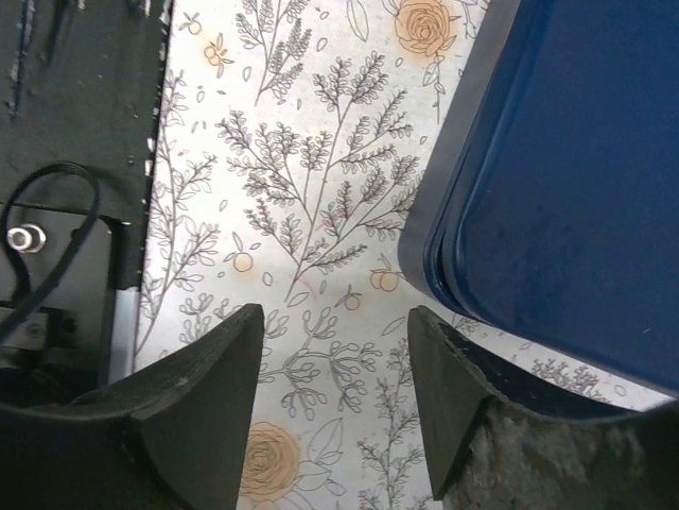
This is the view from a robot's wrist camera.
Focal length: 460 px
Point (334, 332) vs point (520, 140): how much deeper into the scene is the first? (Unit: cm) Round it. 7
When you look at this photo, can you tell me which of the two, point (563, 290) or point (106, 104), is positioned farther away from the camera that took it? point (106, 104)
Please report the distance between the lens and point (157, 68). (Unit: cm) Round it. 21
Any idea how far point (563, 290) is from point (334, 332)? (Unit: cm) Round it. 10
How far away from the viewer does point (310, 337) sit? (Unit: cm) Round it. 22
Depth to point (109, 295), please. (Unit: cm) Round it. 20
